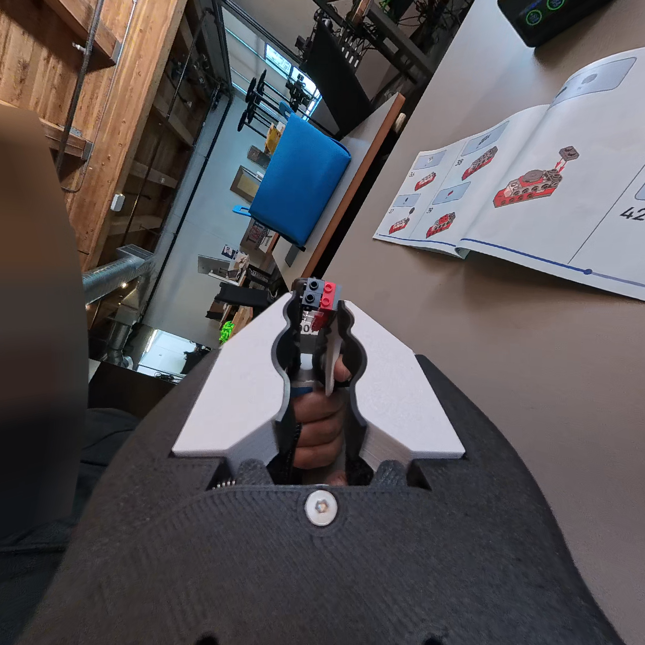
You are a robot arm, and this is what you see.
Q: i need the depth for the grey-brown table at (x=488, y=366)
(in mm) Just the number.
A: 176
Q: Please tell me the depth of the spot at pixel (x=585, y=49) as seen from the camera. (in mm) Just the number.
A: 208
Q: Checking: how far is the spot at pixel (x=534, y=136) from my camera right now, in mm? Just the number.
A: 186
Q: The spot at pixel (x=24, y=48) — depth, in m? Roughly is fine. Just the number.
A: 2.52
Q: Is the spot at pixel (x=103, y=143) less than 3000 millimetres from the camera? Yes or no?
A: No.
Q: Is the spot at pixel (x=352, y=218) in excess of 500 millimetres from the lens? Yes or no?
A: Yes.
